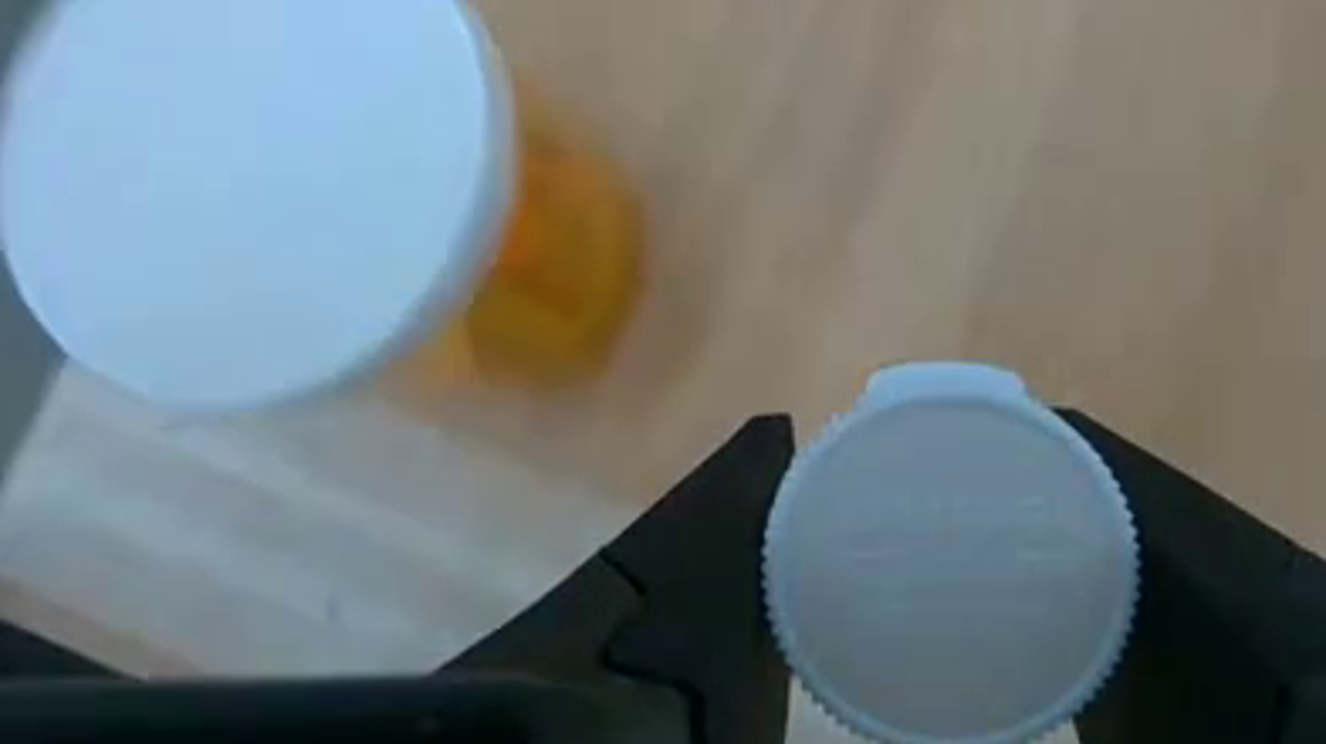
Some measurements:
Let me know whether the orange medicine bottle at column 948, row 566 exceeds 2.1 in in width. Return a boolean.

False

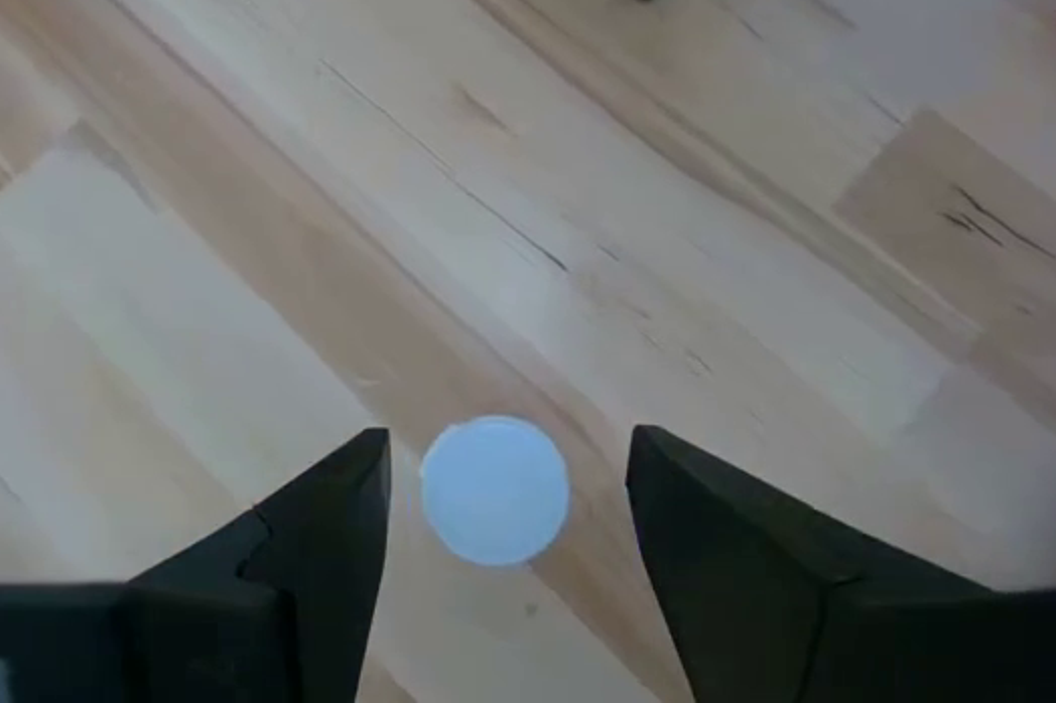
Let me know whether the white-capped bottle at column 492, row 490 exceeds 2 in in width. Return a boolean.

False

